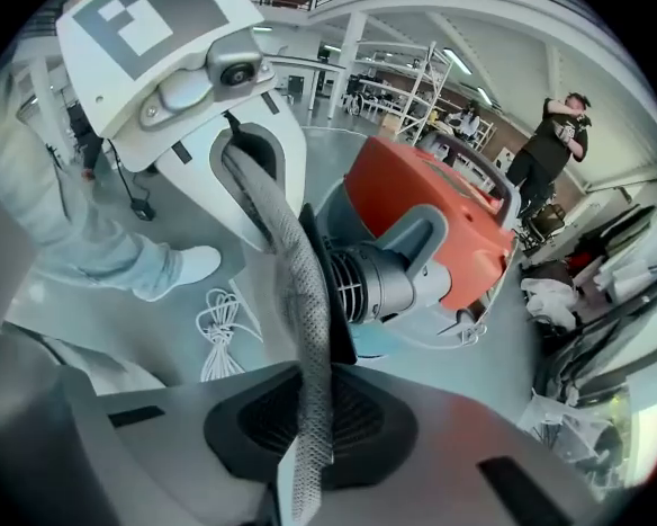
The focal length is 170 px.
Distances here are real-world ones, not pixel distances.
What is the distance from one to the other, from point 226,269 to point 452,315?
517 millimetres

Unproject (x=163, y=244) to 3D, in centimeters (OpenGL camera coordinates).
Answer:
(-41.0, 5.2, -31.7)

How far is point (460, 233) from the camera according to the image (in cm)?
9.2

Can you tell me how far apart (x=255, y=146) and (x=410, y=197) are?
11.2 centimetres

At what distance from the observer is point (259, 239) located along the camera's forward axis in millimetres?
111

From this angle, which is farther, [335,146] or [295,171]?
[335,146]

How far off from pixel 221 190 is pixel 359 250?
0.092 metres

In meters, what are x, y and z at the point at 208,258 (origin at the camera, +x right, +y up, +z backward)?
(-0.337, 0.017, -0.414)

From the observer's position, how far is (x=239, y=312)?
15.62 inches

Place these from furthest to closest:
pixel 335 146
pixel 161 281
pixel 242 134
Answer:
pixel 335 146, pixel 161 281, pixel 242 134

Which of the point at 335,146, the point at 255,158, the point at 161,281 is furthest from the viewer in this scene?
the point at 335,146

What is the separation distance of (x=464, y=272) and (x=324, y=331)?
0.112 meters

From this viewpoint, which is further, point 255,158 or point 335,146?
point 335,146

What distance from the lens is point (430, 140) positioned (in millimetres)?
154

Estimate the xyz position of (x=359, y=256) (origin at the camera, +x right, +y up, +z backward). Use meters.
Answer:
(0.018, 0.004, -0.097)

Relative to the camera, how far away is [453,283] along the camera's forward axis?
11.7cm

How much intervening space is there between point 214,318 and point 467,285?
0.497 m

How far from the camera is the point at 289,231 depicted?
91mm

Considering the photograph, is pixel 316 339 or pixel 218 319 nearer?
pixel 316 339

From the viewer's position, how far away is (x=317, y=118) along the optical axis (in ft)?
5.498

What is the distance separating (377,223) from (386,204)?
16 millimetres

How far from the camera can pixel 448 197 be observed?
9.6cm

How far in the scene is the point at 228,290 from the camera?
416mm
